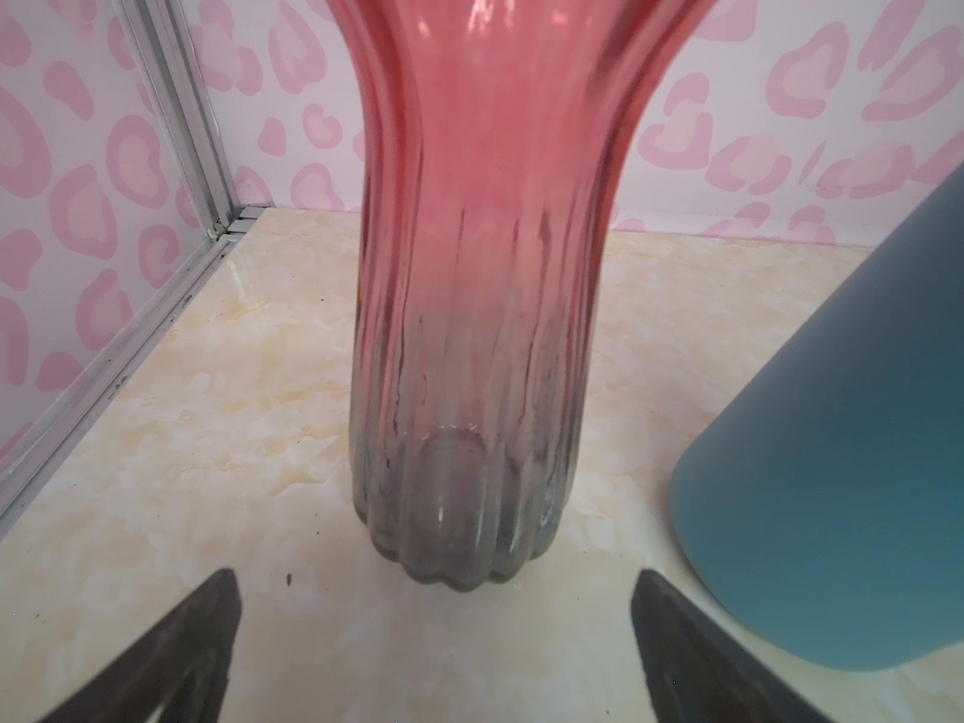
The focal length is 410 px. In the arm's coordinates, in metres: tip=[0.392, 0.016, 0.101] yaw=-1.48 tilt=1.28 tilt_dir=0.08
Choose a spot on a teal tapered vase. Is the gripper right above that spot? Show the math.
Teal tapered vase: at (870, 438)
Spot straight below the gripper: (423, 687)
Offset right in the picture ≈ 0.129 m
Offset up in the picture ≈ 0.035 m
Picture right, in the arm's axes = (cos(yaw), sin(yaw)) = (cos(-1.48), sin(-1.48)) = (0.091, -0.996)
Picture up, in the arm's axes = (-sin(yaw), cos(yaw)) = (0.996, 0.091)
Move = offset right · picture right + offset up · picture up = 0.129 · (0.091, -0.996) + 0.035 · (0.996, 0.091) = (0.047, -0.125) m
New position = tip + move = (0.392, 0.016) + (0.047, -0.125) = (0.439, -0.109) m
Length of the move = √(0.047² + (-0.125)²) = 0.134 m
Lined up (within 0.02 m)? 0.134 ≥ 0.02, so no
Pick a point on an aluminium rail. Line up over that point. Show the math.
Aluminium rail: at (56, 407)
Spot straight below the gripper: (423, 687)
Offset right in the picture ≈ -0.277 m
Offset up in the picture ≈ 0.171 m
Picture right, in the arm's axes = (cos(yaw), sin(yaw)) = (cos(-1.48), sin(-1.48)) = (0.091, -0.996)
Picture up, in the arm's axes = (-sin(yaw), cos(yaw)) = (0.996, 0.091)
Move = offset right · picture right + offset up · picture up = -0.277 · (0.091, -0.996) + 0.171 · (0.996, 0.091) = (0.145, 0.291) m
New position = tip + move = (0.392, 0.016) + (0.145, 0.291) = (0.537, 0.307) m
Length of the move = √(0.145² + 0.291²) = 0.325 m
Lined up to begin with (within 0.02 m)? 0.325 ≥ 0.02, so no
